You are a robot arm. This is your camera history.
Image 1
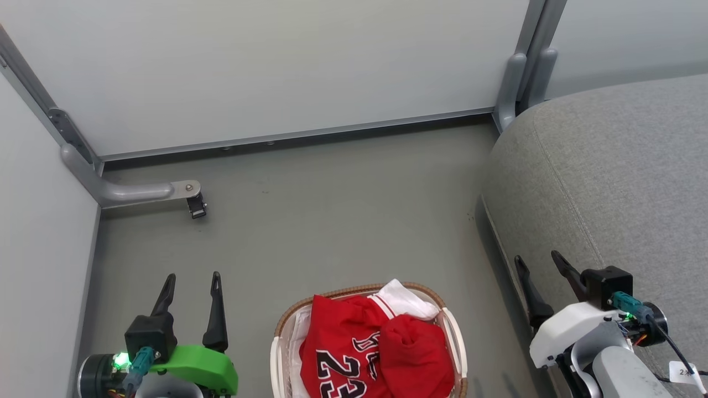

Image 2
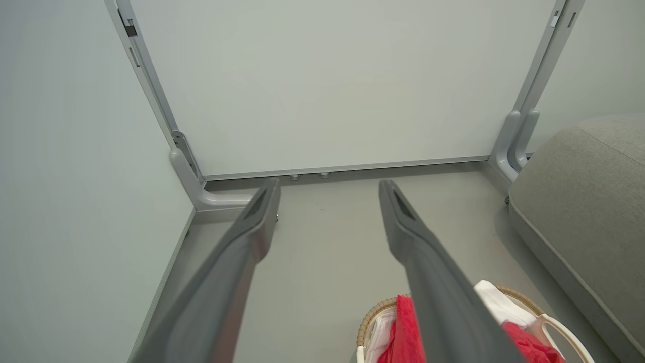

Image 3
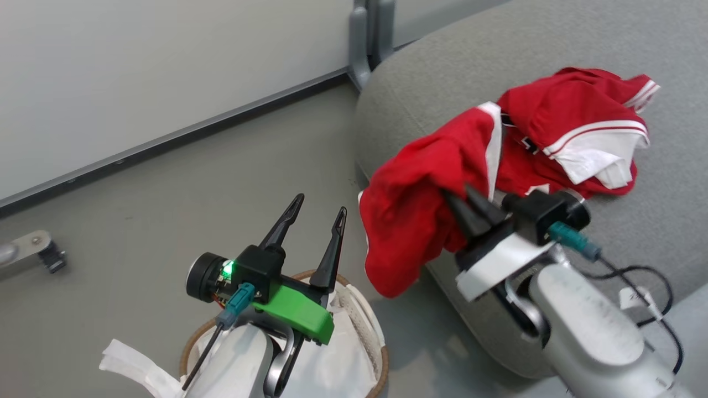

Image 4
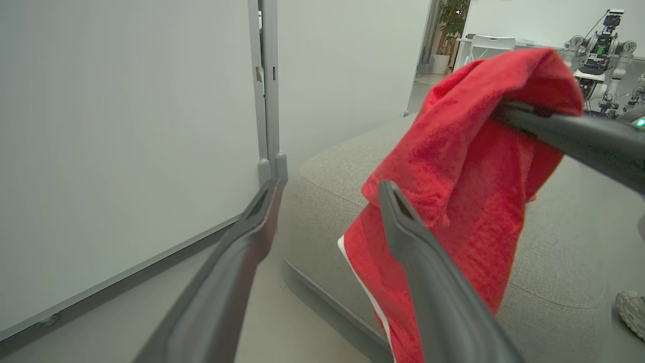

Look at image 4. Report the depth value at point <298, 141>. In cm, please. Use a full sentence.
From the lens, point <298, 141> is about 86.3 cm away.
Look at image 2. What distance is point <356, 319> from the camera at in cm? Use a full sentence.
The distance from the camera to point <356, 319> is 47.4 cm.
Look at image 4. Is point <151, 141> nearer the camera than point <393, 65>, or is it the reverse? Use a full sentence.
Between point <393, 65> and point <151, 141>, the nearer to the camera turns out to be point <151, 141>.
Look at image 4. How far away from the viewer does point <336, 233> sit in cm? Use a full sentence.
The camera is separated from point <336, 233> by 45.7 cm.
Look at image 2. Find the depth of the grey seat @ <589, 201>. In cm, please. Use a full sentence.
From the look of it, the grey seat @ <589, 201> is 42.1 cm from the camera.
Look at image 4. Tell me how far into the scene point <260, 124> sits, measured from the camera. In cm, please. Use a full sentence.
Looking through the camera, point <260, 124> is about 73.1 cm away.
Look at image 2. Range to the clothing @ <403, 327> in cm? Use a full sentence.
The distance from the camera to the clothing @ <403, 327> is 32.6 cm.
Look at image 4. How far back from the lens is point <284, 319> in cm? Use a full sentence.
The distance from the camera to point <284, 319> is 57.2 cm.
